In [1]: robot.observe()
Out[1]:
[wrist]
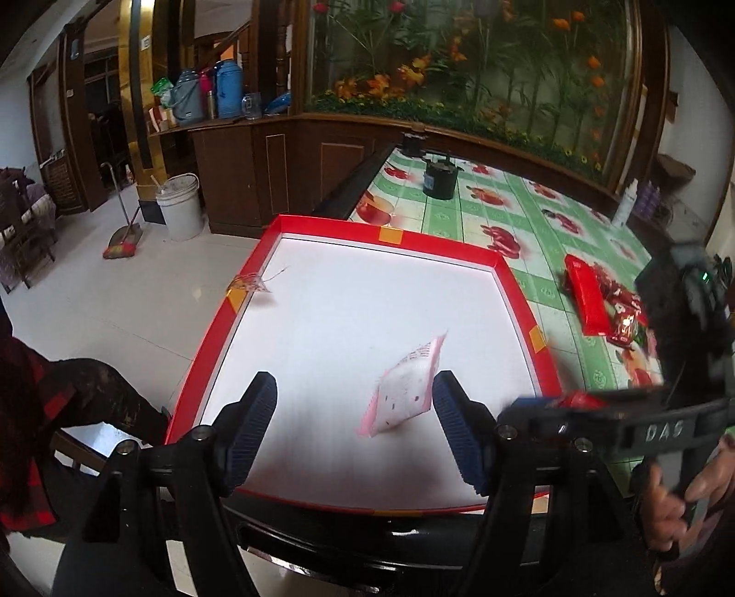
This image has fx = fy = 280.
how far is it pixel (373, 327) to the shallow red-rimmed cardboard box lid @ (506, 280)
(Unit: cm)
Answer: 16.3 cm
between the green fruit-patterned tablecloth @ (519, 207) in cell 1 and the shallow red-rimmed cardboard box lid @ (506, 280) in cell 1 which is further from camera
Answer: the green fruit-patterned tablecloth
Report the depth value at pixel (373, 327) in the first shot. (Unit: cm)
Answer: 23.4 cm
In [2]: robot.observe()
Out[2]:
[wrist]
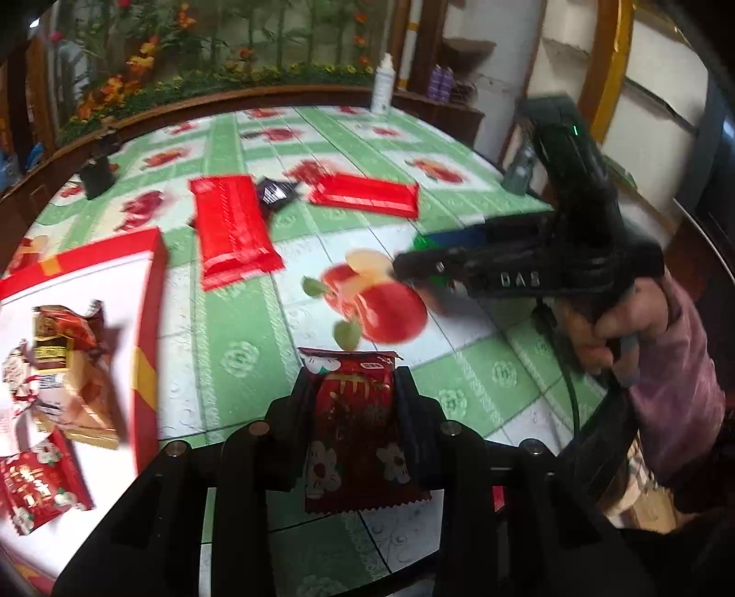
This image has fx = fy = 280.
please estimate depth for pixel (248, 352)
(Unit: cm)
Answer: 15.6 cm
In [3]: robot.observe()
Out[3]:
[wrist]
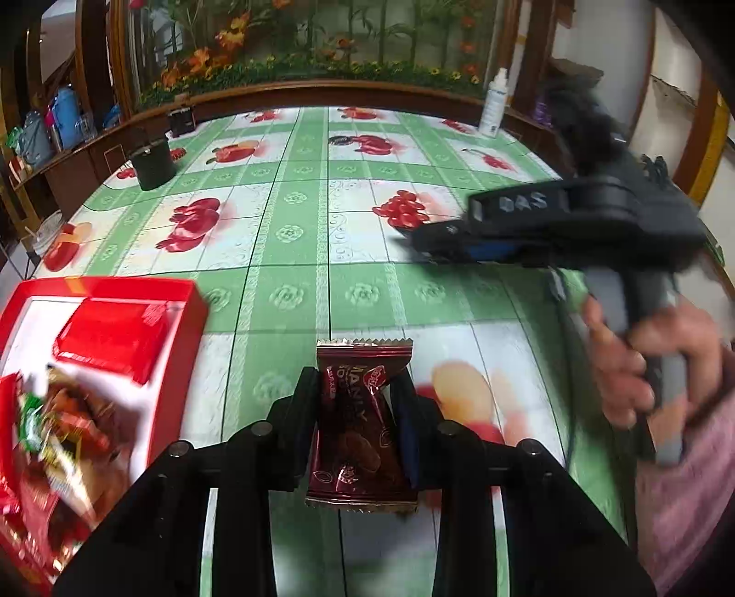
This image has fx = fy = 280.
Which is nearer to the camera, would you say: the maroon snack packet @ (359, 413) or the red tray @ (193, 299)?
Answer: the maroon snack packet
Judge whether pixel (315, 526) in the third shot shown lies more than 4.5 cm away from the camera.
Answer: yes
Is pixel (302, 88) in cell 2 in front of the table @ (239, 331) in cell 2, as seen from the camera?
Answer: no
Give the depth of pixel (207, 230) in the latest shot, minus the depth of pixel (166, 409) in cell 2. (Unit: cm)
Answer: 10.7 cm
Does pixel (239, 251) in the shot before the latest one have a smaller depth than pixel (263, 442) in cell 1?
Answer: no
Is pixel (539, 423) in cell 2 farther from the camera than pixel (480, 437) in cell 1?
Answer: yes
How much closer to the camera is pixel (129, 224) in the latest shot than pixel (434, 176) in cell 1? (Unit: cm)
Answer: 19.5 cm
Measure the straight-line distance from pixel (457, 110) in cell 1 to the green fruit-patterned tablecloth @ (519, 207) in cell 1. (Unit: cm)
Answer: 98.8 cm
